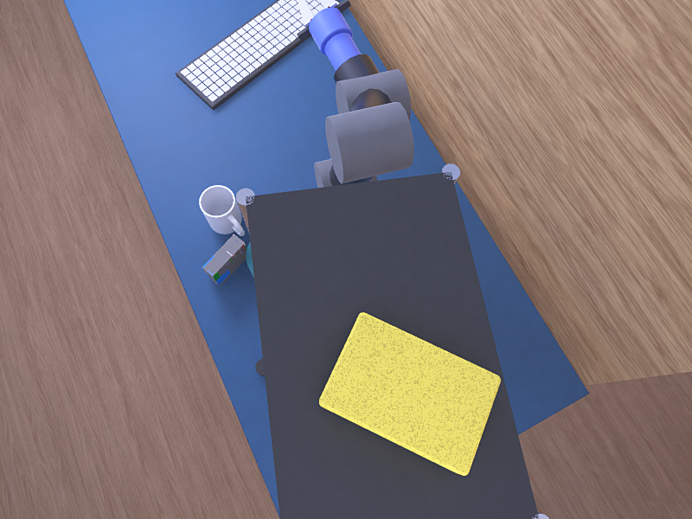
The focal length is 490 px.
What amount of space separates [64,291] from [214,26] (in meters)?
1.19

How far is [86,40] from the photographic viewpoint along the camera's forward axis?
1.16 meters

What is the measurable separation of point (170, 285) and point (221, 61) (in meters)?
0.98

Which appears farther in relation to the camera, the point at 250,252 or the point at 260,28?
the point at 260,28

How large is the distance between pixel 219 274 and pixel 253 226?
21.73 inches

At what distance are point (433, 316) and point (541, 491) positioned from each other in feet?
5.30

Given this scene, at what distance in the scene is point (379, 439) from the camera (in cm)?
36.5

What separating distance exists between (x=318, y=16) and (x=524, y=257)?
68.1 cm

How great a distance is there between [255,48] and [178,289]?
1013 mm

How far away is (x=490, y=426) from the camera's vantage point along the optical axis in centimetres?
37.2

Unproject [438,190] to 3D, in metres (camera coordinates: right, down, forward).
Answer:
(0.083, -0.061, 0.433)

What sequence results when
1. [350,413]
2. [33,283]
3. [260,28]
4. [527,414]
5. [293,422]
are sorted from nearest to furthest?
[350,413]
[293,422]
[527,414]
[260,28]
[33,283]

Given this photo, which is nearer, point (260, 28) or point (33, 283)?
point (260, 28)

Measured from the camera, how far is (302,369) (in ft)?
1.24

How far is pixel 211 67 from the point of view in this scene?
44.68 inches

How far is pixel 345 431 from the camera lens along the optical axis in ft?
1.20

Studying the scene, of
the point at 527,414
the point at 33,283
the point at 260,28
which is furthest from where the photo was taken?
the point at 33,283

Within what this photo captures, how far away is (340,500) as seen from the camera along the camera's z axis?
35.1 centimetres

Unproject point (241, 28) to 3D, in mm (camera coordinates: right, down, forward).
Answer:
(-251, -557, 1171)

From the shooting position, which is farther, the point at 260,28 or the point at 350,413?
the point at 260,28

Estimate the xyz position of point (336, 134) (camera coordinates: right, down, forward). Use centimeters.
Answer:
(-1.3, -15.8, 61.5)

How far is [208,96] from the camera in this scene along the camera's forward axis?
3.628 feet

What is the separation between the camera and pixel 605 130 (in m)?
0.74
